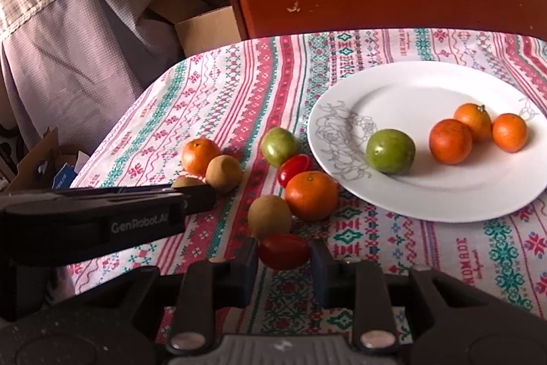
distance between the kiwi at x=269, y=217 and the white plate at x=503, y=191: 0.151 meters
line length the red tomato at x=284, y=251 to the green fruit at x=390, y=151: 0.105 meters
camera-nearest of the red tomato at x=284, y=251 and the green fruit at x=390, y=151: the red tomato
